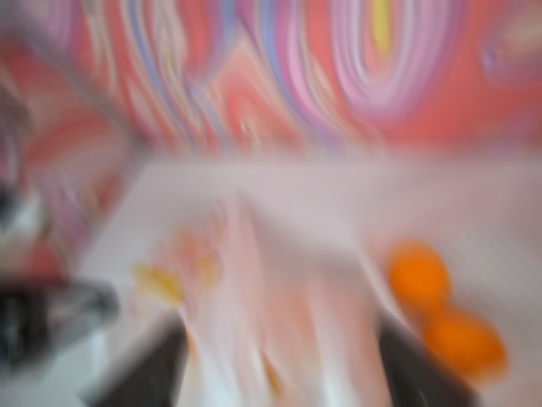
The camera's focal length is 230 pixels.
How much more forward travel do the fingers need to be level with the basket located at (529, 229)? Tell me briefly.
20.5 cm or so.
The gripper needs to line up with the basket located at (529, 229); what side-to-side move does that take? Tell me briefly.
About 34.0 cm to the right.
